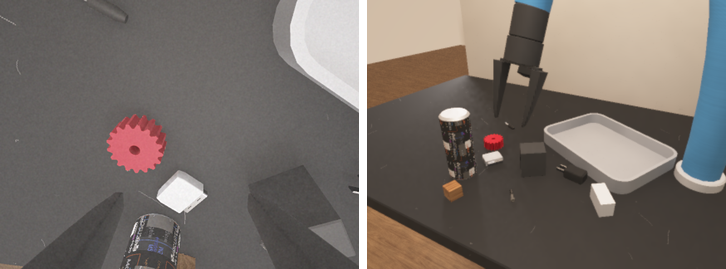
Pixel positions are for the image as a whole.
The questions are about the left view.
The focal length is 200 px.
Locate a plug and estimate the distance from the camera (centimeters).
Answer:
(182, 192), 18.8 centimeters

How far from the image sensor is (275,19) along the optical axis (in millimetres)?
123

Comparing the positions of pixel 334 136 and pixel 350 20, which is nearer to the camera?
pixel 350 20

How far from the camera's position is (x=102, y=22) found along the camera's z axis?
13.6cm

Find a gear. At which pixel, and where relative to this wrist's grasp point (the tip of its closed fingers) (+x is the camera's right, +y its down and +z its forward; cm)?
(139, 138), offset (-3.4, -3.3, 4.5)

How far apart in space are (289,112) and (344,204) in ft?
0.380

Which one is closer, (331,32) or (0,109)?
(331,32)

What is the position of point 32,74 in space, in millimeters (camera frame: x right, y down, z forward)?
(-116, -48, 159)

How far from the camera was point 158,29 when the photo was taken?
0.135 m

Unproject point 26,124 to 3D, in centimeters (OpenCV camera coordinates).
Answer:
(-13.9, -0.9, 18.4)

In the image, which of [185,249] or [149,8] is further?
[185,249]

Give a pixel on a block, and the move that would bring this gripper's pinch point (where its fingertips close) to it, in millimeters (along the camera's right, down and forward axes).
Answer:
[305, 205], offset (86, 15, 34)

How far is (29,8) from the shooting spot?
13.7 cm

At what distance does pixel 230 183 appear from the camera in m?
0.192

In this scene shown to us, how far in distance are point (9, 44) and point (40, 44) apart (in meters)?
0.025

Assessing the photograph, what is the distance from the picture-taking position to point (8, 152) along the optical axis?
0.202 meters

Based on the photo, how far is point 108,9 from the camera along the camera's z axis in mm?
125

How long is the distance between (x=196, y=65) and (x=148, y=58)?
0.113 ft

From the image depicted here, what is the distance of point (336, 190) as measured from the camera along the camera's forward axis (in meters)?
0.183

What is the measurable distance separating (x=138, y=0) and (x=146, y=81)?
2.03 inches
